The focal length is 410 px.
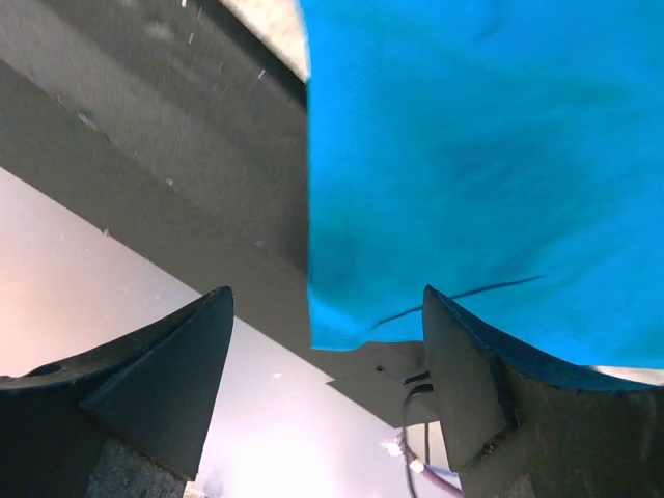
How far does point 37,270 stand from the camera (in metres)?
0.236

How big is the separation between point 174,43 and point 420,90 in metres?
0.077

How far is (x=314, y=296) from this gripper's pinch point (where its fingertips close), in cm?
4.2

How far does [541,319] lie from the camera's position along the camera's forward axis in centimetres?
18.1

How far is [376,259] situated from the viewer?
6.84 inches

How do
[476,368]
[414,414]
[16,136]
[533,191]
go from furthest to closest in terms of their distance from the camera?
[414,414] > [16,136] > [533,191] > [476,368]

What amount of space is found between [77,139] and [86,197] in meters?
0.032

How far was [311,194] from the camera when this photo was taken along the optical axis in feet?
0.502

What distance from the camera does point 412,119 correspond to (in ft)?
0.422

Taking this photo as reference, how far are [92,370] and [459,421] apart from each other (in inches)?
3.22

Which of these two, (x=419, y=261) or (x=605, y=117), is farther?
(x=419, y=261)

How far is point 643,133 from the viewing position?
117 mm

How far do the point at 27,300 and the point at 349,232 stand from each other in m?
0.217

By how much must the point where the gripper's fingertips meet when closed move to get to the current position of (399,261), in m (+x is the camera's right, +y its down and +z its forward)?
(0.030, -0.012, 0.023)

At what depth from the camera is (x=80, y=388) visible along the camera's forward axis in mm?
63

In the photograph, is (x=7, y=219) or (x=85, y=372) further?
(x=7, y=219)

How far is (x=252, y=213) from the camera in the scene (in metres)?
0.168

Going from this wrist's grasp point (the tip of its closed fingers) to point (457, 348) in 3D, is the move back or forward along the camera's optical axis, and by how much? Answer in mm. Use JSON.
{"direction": "back", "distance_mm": 47}

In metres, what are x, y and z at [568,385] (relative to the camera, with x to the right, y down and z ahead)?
(0.035, 0.021, 0.062)

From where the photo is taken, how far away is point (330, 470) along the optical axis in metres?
0.353

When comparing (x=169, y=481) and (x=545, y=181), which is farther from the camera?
(x=545, y=181)

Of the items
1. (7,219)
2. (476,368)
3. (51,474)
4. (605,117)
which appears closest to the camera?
(51,474)

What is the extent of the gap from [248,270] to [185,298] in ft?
0.178

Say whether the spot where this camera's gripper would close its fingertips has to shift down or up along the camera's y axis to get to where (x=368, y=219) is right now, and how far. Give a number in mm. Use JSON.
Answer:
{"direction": "up", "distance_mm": 29}

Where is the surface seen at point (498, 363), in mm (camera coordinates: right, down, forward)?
(31, 23, 79)

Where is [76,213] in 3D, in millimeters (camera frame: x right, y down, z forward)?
(-125, -16, 192)

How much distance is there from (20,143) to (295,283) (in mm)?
129
